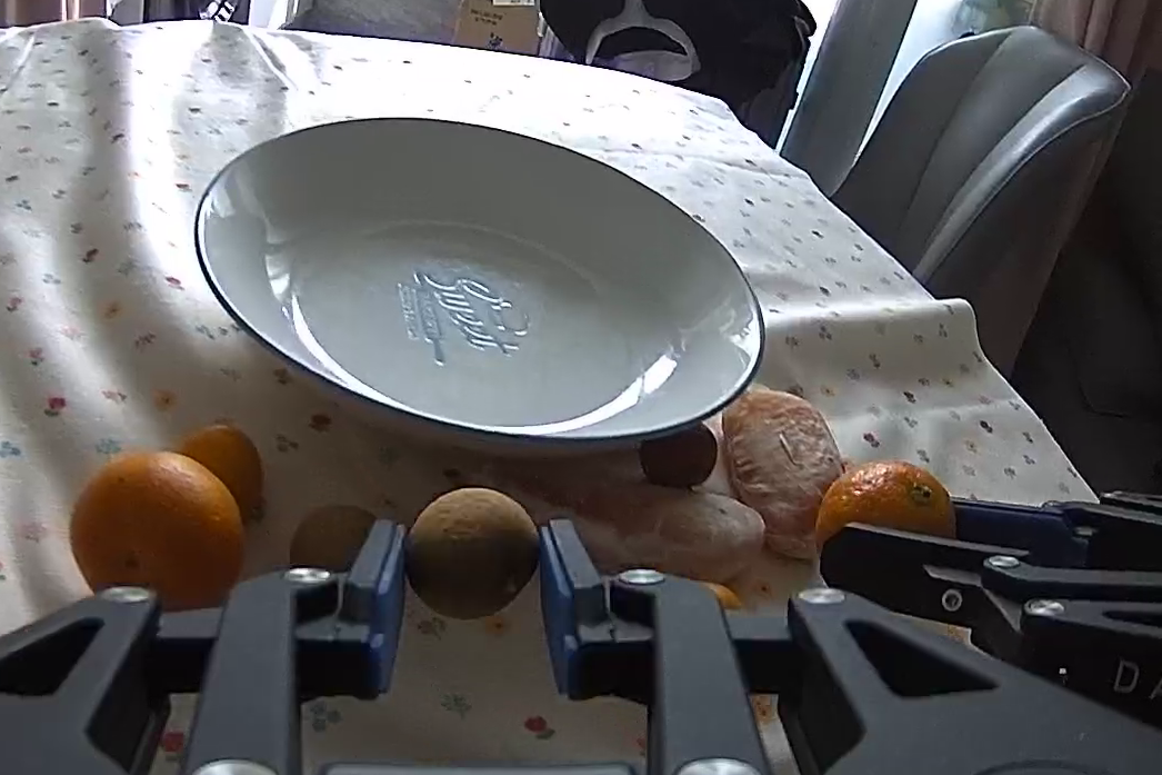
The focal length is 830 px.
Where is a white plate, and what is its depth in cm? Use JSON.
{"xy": [352, 225], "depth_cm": 33.5}
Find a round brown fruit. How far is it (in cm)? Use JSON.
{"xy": [471, 548], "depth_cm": 13.5}
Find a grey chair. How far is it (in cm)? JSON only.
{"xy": [984, 137], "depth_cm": 103.1}
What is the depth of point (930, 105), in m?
1.145
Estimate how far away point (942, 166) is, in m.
1.113
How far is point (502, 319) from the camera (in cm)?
31.7
